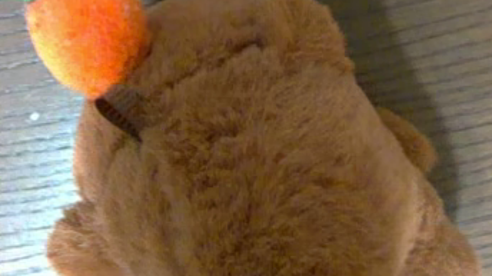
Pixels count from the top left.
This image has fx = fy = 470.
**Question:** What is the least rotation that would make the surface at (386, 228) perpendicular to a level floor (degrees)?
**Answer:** 39

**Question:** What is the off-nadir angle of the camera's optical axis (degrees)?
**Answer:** 20

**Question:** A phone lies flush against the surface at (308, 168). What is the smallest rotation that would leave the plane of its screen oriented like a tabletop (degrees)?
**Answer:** 43

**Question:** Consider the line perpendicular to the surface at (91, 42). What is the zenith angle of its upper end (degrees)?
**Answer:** 17

